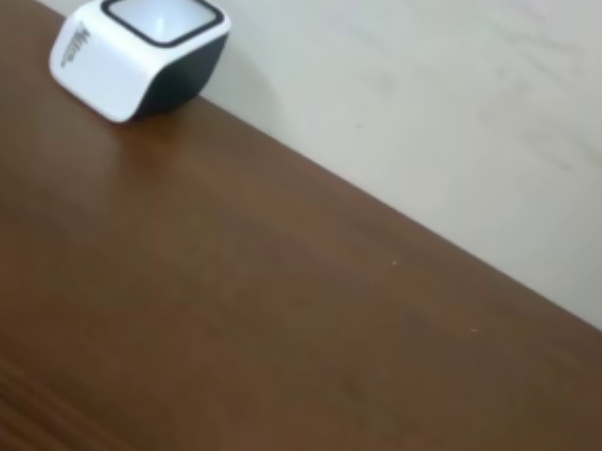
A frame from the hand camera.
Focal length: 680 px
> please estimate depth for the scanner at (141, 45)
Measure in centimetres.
51.0
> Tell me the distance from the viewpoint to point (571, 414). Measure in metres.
0.490
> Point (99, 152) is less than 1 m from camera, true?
yes
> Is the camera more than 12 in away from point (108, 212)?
yes
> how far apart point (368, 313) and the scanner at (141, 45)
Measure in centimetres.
26.1
